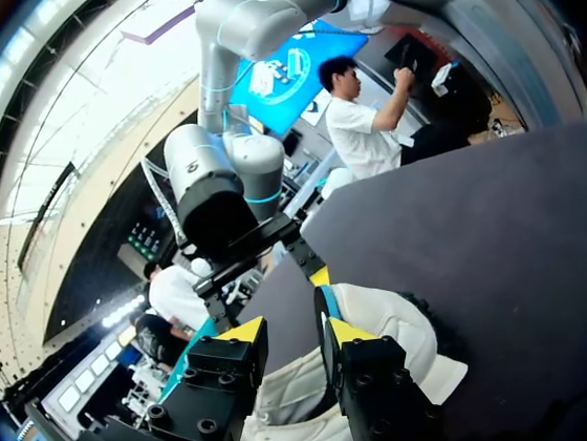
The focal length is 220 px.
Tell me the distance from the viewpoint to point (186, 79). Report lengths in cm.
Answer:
433.2 centimeters.
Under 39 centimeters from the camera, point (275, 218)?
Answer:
Yes.
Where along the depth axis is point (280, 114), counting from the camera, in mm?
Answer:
1463 millimeters.
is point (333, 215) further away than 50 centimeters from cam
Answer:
Yes.
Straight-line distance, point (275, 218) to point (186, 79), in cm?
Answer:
610.6 centimeters.
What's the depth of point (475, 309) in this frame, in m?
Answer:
0.133 meters.
